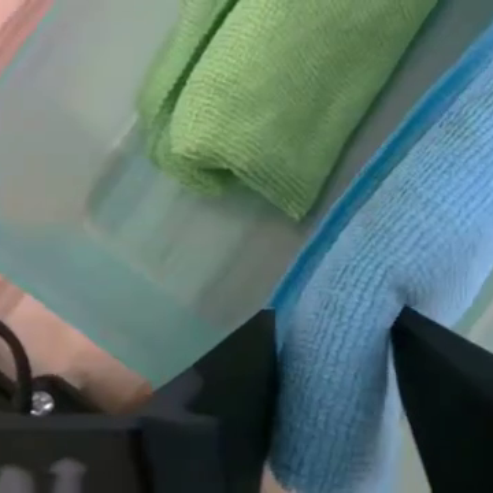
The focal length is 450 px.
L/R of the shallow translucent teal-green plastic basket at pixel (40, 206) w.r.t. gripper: Left.
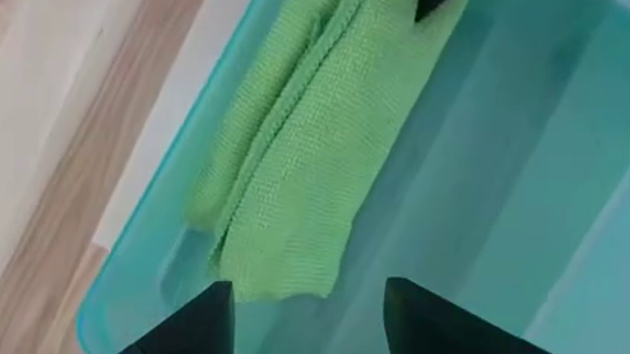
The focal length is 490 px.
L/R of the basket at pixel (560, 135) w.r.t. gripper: Right.
